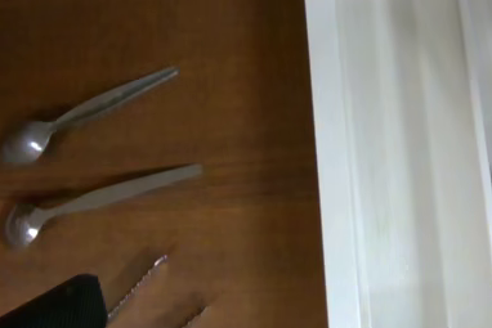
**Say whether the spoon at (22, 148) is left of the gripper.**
Yes.

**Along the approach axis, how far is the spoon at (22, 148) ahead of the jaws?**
Roughly 0.173 m.

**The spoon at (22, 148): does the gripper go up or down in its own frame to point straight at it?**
Down.

